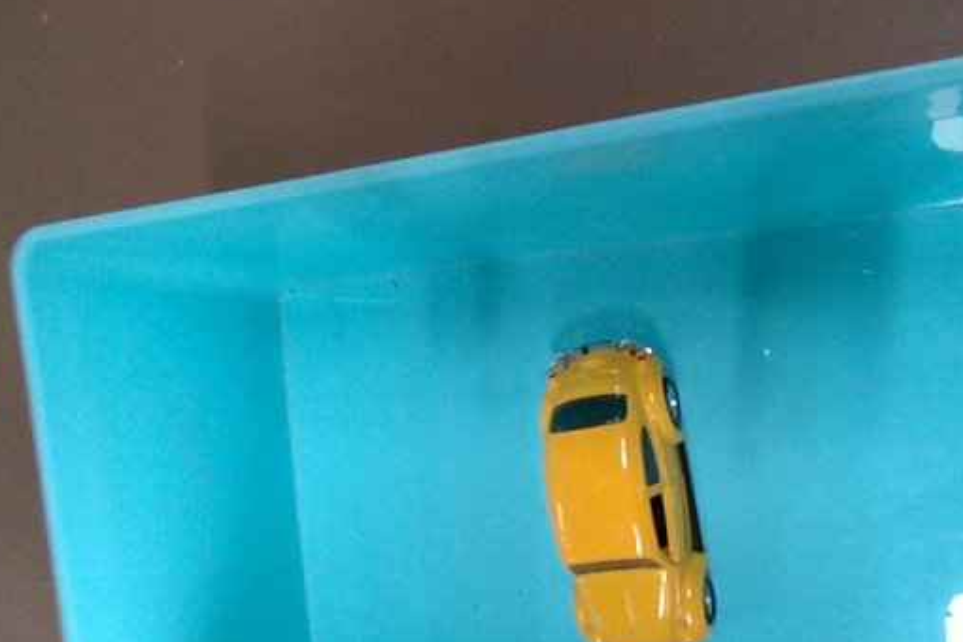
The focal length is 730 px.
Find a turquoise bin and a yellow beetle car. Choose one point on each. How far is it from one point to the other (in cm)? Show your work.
Turquoise bin: pixel (901, 280), depth ≈ 22.5 cm
Yellow beetle car: pixel (620, 489), depth ≈ 22.8 cm
Difference across the image ≈ 10.8 cm
Depth difference = 22.8 − 22.5 = 0.3 cm
Straight-line distance = √(difference across the image² + depth difference²) = √(10.8² + 0.3²) = 10.8 cm
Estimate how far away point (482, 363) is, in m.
0.28
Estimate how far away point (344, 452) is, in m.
0.31
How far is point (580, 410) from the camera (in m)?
0.23
